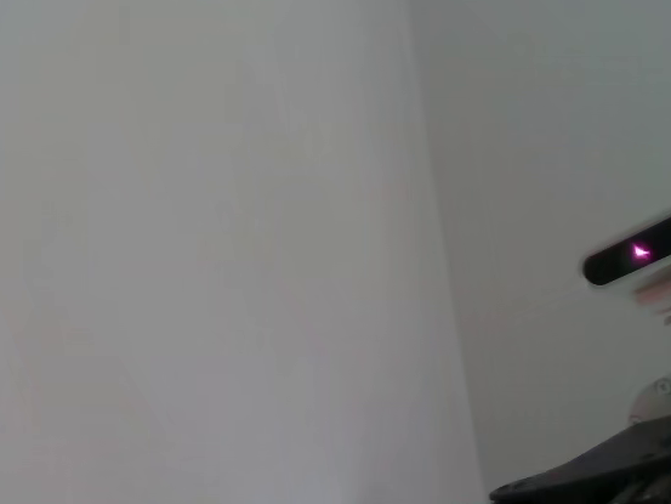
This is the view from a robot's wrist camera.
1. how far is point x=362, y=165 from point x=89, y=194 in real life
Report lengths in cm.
41 centimeters.
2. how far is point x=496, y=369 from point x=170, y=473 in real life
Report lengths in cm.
56 centimeters.
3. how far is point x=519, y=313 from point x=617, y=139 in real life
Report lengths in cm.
25 centimeters.
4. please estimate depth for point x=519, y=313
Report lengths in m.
0.96 meters.
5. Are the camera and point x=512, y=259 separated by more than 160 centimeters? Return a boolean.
False
